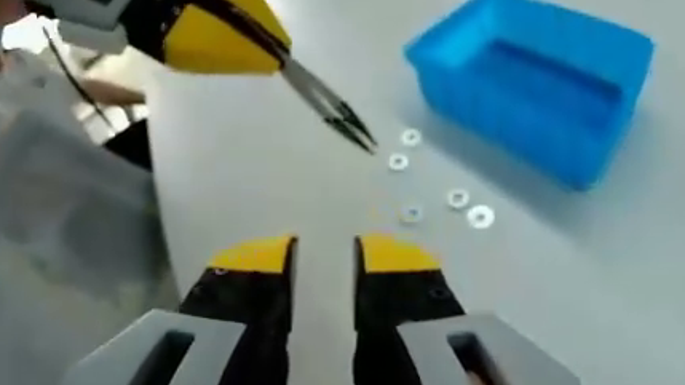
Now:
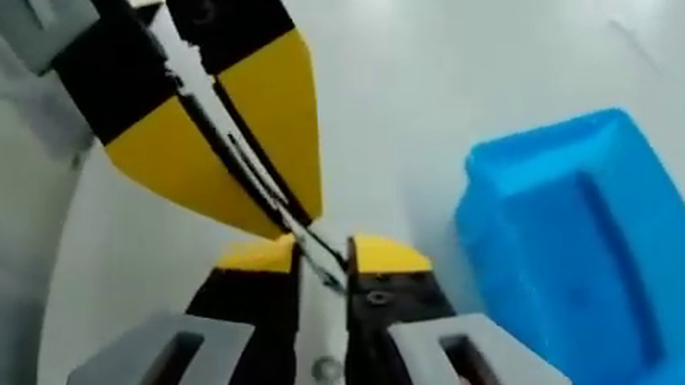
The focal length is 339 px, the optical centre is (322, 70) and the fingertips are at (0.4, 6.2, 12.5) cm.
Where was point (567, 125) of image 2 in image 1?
[457, 12]
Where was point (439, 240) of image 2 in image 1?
[422, 114]
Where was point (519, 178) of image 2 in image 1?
[450, 55]
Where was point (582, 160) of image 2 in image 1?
[487, 32]
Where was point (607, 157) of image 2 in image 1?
[499, 19]
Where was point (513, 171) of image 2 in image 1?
[443, 52]
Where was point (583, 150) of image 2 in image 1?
[481, 24]
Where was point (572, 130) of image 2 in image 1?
[463, 15]
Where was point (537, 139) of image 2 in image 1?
[442, 27]
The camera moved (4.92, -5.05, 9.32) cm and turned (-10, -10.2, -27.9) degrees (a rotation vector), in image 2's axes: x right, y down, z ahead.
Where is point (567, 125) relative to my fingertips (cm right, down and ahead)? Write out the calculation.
Match in image 1: (457, 12)
Lens distortion: too large to triangulate
Depth by eye ≈ 14.3 cm
Right of the camera ≈ 13.0 cm
Down from the camera ≈ 2.9 cm
From the fingertips = (right, down, depth) − fingertips = (13.0, 2.9, 14.3) − (0.4, 6.2, 12.5) = (12.6, -3.3, 1.8) cm
Between the fingers? no
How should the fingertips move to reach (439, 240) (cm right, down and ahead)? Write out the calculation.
Match in image 1: (422, 114)
Lens distortion: too large to triangulate
Depth by eye ≈ 15.7 cm
Right of the camera ≈ 6.3 cm
Down from the camera ≈ 9.1 cm
From the fingertips = (right, down, depth) − fingertips = (6.3, 9.1, 15.7) − (0.4, 6.2, 12.5) = (5.9, 2.9, 3.2) cm
Between the fingers? no
